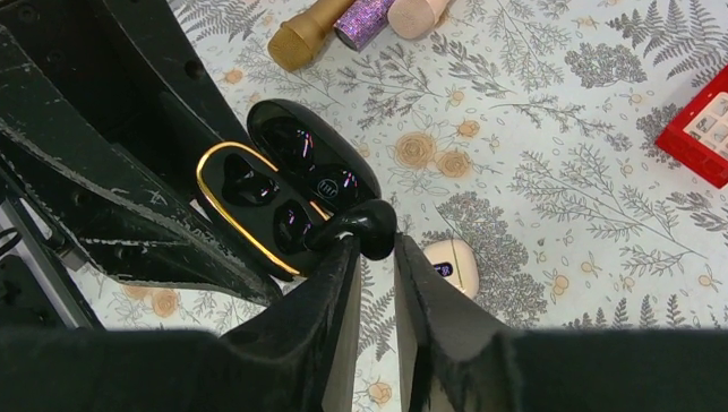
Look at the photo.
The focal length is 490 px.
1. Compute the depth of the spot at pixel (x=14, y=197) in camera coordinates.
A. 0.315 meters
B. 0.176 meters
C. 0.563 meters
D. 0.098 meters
C
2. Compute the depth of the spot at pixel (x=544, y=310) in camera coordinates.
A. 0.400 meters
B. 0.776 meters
A
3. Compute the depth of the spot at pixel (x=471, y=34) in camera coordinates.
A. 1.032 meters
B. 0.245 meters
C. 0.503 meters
C
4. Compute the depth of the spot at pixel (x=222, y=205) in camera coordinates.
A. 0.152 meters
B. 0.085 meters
A
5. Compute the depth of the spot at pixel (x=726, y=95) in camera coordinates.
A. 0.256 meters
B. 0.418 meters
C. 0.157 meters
B
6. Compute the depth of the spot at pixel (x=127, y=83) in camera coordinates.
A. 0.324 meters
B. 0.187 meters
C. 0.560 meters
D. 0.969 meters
B
